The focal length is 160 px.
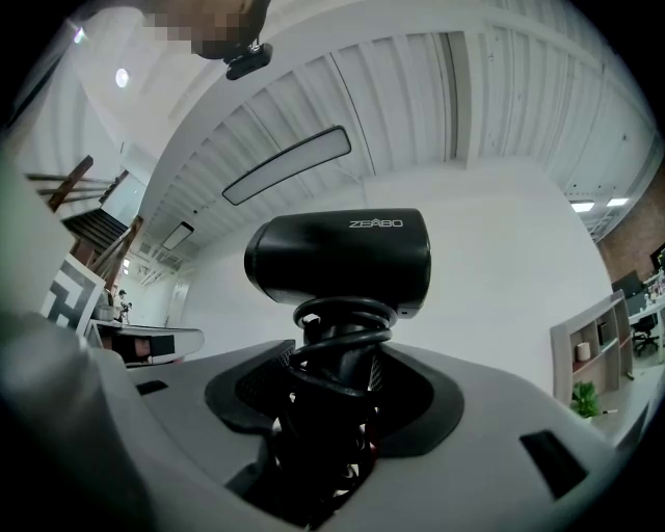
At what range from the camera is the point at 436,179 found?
109.7 centimetres

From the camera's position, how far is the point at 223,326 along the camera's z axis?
143.0 centimetres

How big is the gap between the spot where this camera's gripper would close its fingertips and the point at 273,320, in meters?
1.23

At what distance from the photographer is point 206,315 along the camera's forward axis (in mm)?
1670

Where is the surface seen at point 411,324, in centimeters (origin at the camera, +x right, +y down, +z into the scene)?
(43.3, 32.9, 76.9)

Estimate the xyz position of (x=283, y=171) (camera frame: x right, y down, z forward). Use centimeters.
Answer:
(-37.1, -69.8, 106.0)

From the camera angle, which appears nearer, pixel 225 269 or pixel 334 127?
pixel 334 127

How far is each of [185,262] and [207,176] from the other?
2752 millimetres

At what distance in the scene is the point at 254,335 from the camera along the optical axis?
1207mm

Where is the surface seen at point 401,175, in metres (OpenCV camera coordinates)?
(0.643, -0.828, 1.274)

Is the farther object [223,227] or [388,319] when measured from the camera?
[223,227]

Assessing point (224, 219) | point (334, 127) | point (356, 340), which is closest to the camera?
point (356, 340)

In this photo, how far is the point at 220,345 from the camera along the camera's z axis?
52.87 inches

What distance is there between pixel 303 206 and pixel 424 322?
5.100 feet

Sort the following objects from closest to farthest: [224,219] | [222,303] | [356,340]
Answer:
1. [356,340]
2. [222,303]
3. [224,219]

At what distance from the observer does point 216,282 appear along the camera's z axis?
1.85 metres

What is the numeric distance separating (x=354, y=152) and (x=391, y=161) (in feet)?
1.16

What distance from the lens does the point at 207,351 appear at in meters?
1.40

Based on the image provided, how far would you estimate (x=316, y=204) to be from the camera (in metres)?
1.58

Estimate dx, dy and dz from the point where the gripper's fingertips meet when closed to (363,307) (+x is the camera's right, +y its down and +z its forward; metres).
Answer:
(0.026, -0.027, -0.014)

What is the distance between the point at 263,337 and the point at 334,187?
1.59m

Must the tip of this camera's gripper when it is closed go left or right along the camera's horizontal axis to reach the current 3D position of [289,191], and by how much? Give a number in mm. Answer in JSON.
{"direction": "left", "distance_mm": 475}

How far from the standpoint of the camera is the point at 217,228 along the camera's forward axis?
2214 millimetres

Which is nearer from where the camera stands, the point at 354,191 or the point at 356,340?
the point at 356,340

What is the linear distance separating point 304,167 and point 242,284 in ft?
4.31

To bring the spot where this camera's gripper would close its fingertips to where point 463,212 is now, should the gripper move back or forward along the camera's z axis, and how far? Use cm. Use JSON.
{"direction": "forward", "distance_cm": 78.0}

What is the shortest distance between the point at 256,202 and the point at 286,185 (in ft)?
1.65
